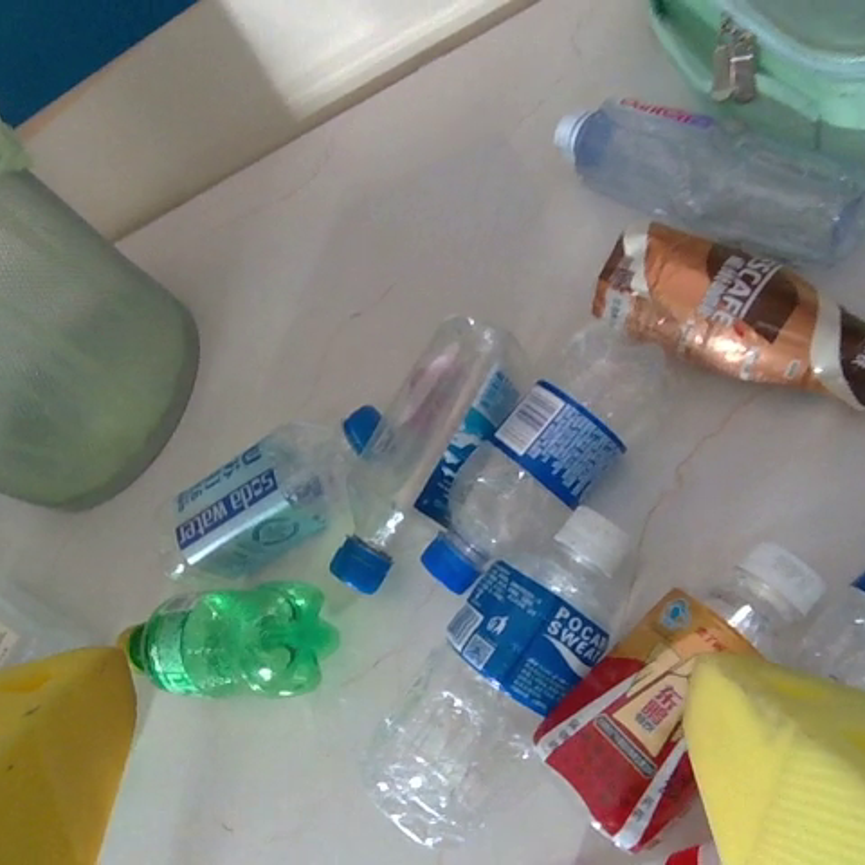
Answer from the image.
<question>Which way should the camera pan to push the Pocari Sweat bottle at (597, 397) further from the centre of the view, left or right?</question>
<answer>Left.</answer>
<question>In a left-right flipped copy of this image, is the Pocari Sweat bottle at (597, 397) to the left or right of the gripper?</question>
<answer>Left.</answer>
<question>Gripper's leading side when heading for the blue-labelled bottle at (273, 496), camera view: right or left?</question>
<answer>Left.</answer>
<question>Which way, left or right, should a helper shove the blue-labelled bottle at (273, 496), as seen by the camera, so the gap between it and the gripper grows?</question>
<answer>Left.</answer>
